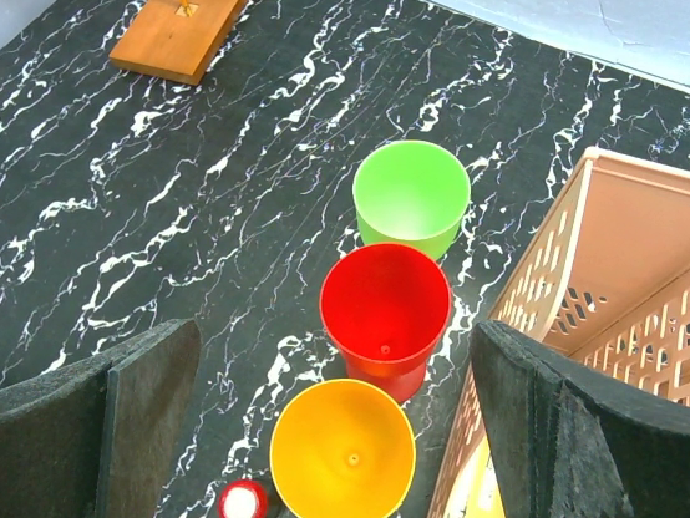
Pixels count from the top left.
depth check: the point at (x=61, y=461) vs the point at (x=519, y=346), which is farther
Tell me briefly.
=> The farther one is the point at (x=519, y=346).
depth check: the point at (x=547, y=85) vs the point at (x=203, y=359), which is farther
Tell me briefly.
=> The farther one is the point at (x=547, y=85).
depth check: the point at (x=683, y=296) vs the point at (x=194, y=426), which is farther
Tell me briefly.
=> The farther one is the point at (x=194, y=426).
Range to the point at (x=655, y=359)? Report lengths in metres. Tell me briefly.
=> That's 0.267 m.
